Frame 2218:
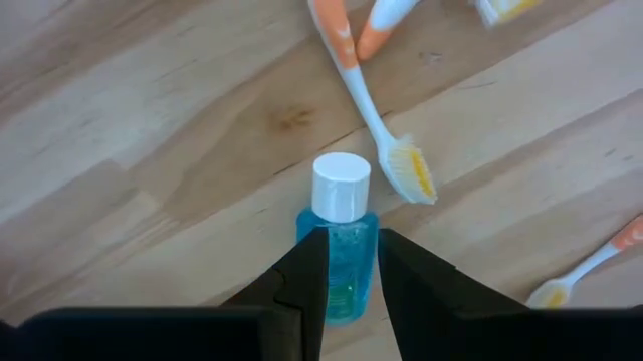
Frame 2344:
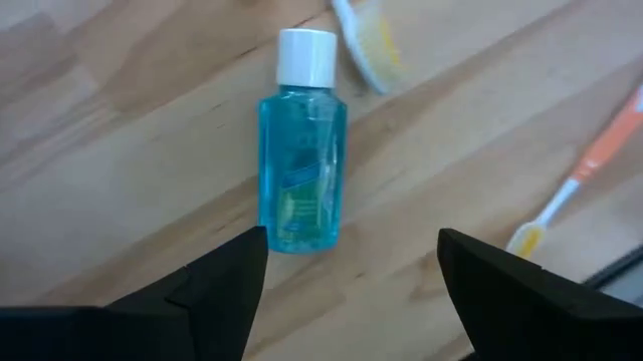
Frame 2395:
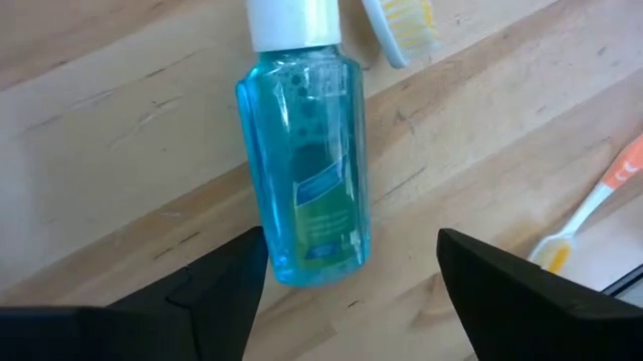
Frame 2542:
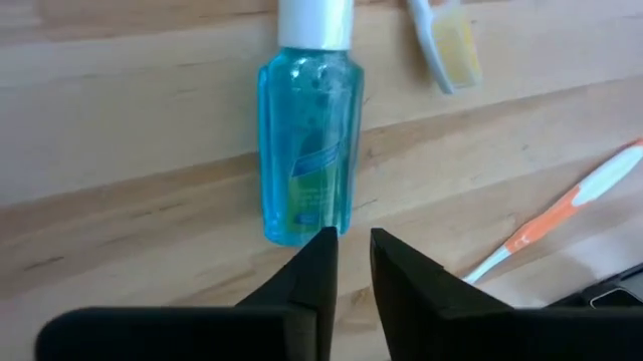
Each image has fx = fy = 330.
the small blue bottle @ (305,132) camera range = 4.1 inches
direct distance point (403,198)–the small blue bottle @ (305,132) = 2.9 inches
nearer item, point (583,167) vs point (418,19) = point (418,19)
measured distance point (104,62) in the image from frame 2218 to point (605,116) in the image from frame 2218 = 7.9 inches
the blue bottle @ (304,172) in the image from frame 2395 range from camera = 3.3 inches
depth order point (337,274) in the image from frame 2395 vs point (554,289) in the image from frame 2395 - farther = point (337,274) in the image from frame 2395
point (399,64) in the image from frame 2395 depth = 3.8 inches
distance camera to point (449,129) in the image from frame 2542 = 5.9 inches
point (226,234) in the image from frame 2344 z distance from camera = 6.0 inches
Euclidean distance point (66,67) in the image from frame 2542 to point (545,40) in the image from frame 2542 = 7.3 inches
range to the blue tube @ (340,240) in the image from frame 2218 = 4.8 inches
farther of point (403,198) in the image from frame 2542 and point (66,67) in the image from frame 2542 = point (403,198) in the image from frame 2542
